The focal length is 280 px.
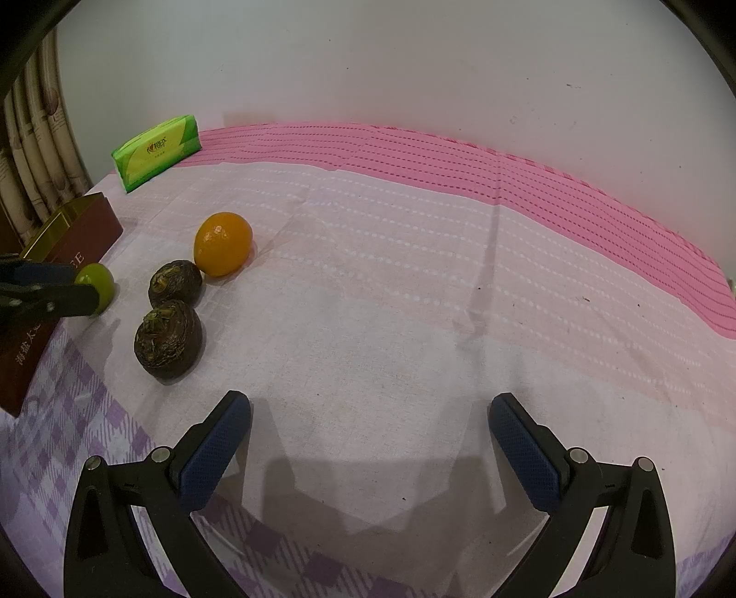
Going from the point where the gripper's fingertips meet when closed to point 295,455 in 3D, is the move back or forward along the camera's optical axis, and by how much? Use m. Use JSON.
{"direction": "back", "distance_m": 0.029}

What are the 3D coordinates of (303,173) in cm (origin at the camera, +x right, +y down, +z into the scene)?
(-6.0, -12.8, 23.6)

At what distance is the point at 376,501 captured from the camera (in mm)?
90

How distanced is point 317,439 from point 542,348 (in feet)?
0.388

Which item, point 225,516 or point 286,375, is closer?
point 225,516

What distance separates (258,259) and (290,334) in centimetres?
6.2

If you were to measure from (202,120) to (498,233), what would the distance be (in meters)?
0.546

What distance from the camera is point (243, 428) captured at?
0.098m

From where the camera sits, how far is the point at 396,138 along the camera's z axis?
0.957ft

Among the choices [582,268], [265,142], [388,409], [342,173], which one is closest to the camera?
[388,409]

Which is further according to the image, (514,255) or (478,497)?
(514,255)

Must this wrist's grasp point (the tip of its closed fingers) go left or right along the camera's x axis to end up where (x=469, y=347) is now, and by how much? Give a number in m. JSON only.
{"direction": "right", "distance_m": 0.047}

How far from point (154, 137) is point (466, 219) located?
40.7cm

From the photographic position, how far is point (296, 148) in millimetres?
282

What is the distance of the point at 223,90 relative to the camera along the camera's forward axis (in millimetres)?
322

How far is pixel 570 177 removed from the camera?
259 mm

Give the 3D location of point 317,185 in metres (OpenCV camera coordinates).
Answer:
(-0.044, -0.106, 0.220)

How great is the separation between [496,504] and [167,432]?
0.148 metres

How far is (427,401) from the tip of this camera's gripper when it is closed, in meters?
0.028

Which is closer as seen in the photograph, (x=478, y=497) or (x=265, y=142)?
(x=478, y=497)

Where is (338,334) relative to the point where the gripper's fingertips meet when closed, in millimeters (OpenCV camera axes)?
(-16, -26, 5)

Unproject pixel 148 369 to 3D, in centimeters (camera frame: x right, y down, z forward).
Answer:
(-10.4, 2.8, 10.3)

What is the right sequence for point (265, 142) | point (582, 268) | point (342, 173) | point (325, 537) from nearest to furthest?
point (325, 537) < point (582, 268) < point (342, 173) < point (265, 142)

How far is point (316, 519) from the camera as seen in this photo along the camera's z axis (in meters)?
0.085

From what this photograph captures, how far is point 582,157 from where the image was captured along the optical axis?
240 millimetres

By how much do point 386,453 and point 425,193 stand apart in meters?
0.192

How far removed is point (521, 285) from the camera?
6.08 inches
